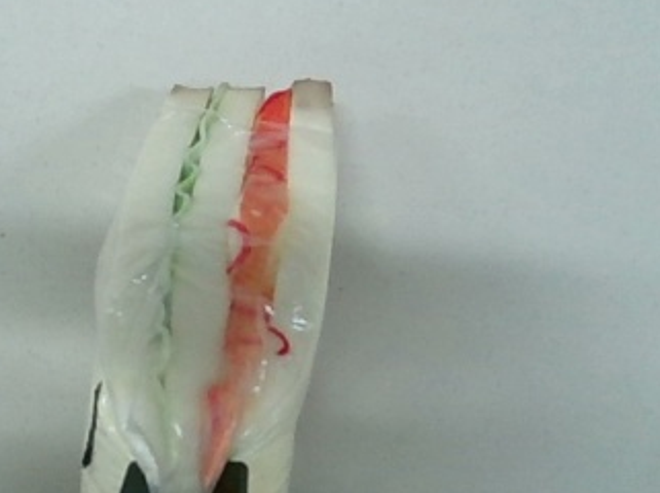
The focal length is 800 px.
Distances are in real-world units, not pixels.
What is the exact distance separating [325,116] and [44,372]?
0.117m

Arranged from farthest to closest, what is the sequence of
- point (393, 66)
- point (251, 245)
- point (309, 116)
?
1. point (393, 66)
2. point (309, 116)
3. point (251, 245)

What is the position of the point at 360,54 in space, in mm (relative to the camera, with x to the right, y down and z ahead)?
(9, -58, 241)

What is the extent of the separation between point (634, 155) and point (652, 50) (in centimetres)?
3.3

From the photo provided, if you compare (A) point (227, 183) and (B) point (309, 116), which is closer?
(A) point (227, 183)

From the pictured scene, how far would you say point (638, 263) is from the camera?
0.887ft

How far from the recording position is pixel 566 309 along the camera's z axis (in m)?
0.268

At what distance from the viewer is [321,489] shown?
0.264m

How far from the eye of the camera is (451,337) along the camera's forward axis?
26.3 cm

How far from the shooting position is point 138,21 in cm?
22.7

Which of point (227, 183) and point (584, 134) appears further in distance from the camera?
point (584, 134)

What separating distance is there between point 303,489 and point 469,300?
0.082 m

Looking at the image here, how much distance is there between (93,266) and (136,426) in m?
0.095

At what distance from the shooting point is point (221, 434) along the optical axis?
153 millimetres

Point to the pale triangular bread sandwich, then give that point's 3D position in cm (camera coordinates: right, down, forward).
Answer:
(221, 290), at (-2.4, 1.0, 17.1)

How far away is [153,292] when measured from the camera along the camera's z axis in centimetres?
16.9

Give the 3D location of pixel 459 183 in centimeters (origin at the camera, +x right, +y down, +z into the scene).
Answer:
(4.0, -2.0, 25.4)

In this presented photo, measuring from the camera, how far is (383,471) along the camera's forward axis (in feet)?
0.875
